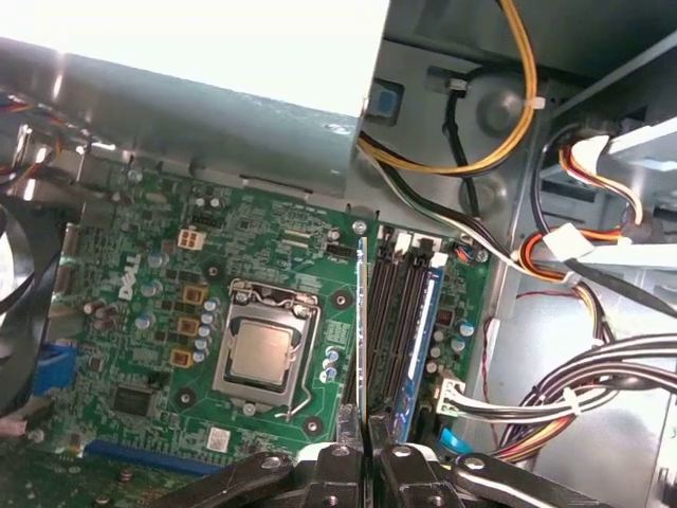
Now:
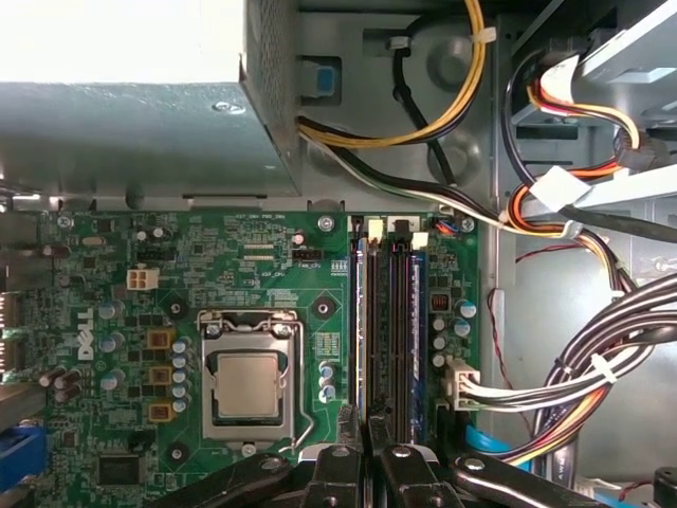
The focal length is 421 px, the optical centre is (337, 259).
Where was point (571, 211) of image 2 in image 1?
[574, 264]
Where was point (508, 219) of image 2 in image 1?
[518, 259]
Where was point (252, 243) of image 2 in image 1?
[292, 230]
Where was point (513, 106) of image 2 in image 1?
[544, 163]
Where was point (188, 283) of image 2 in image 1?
[229, 252]
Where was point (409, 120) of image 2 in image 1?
[451, 153]
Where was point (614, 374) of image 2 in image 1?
[580, 407]
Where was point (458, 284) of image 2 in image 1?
[462, 305]
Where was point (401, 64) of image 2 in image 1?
[455, 103]
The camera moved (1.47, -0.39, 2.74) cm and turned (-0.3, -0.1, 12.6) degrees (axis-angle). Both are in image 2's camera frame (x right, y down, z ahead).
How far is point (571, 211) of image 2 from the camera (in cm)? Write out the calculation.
Match in image 1: (574, 264)
Lens distortion: small
Without the rotation = (574, 264) rotated by (0.3, 0.1, -12.6) degrees = (570, 210)
Disparity in x = 570 - 571 = -1 px, too small to triangulate
Depth ≈ 15.3 cm
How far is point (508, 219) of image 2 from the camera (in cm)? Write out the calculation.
Match in image 1: (518, 259)
Lens distortion: small
Without the rotation = (518, 259) rotated by (0.3, 0.1, -12.6) degrees = (514, 217)
Disparity in x = 514 - 508 = 6 px, too small to triangulate
Depth ≈ 20.3 cm
